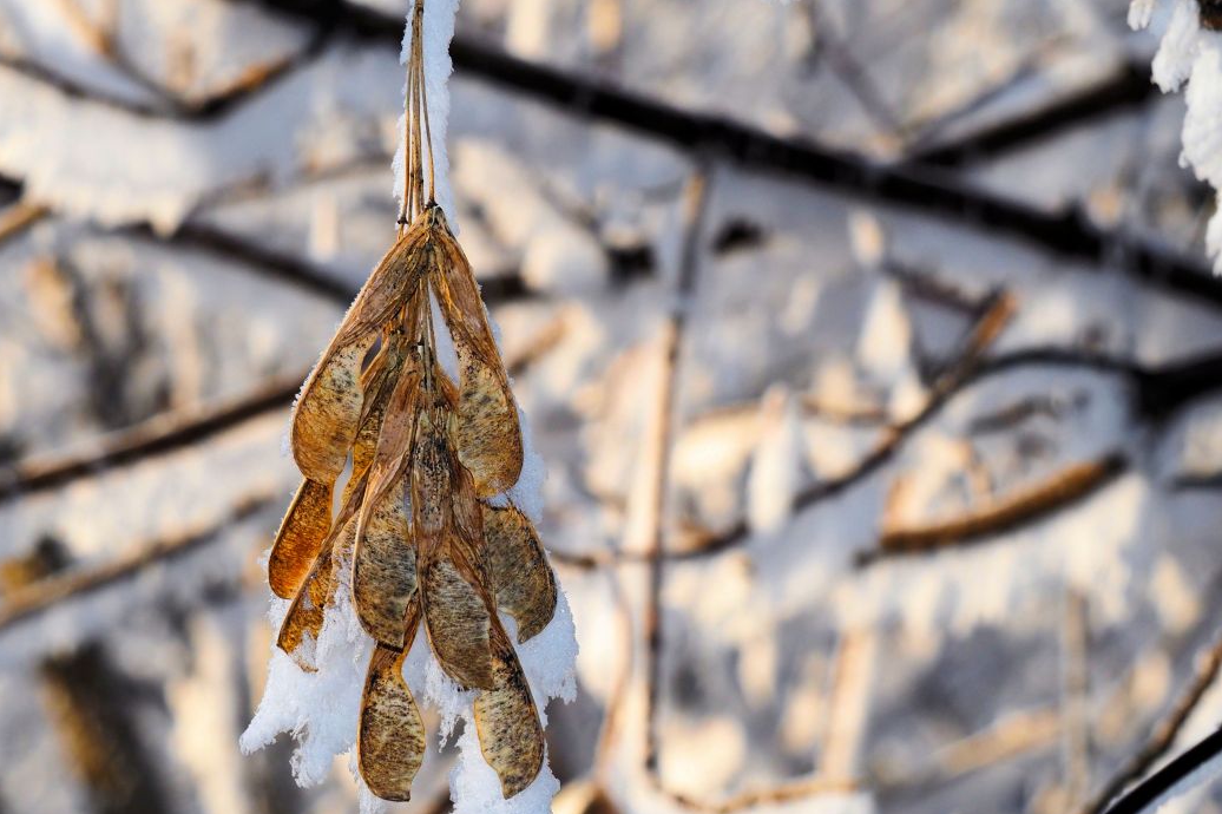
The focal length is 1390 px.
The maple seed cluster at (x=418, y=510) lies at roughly 17.0 cm from the camera.
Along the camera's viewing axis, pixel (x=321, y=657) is 18.0 cm out.
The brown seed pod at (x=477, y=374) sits 17.5 cm from the camera.
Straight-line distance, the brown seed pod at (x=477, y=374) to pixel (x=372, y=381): 1.5 cm.
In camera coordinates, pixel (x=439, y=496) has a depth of 17.2 cm.
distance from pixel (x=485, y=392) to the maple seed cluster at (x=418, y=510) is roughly 1.7 cm
